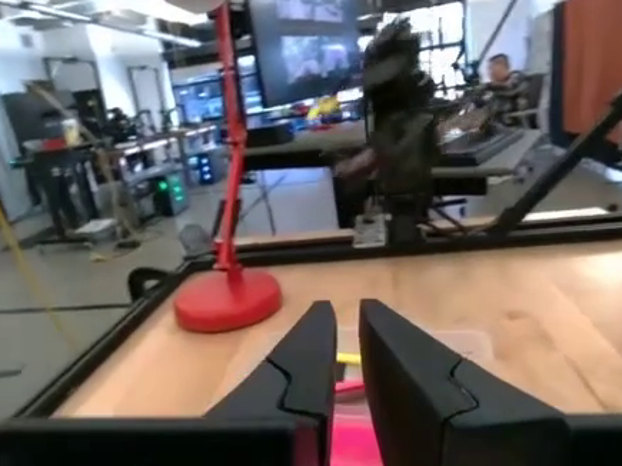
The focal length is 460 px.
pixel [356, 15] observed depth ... 69.2 in
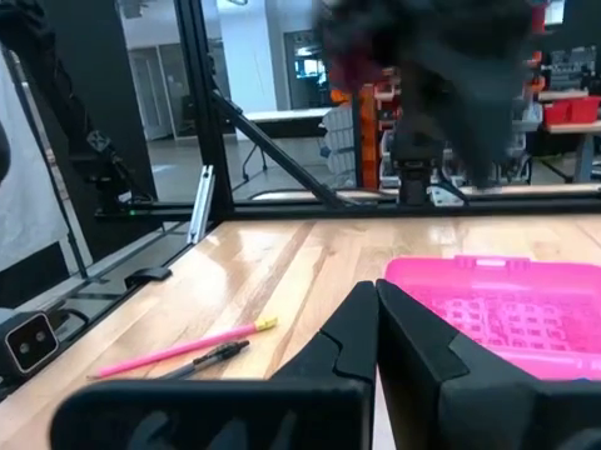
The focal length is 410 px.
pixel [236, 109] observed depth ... 27.7 in
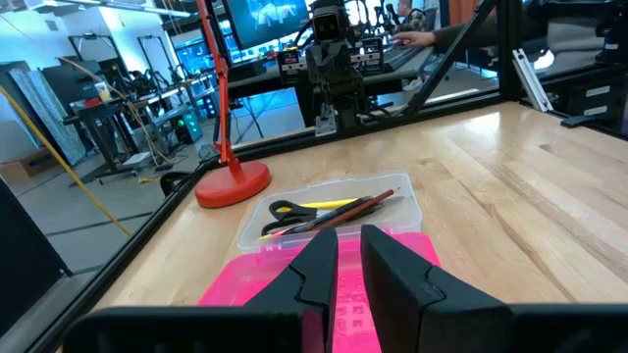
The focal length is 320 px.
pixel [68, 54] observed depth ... 183.4 in
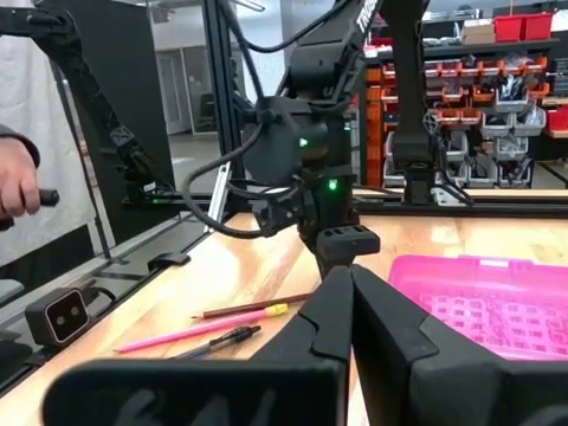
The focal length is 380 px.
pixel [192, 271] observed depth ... 21.6 in
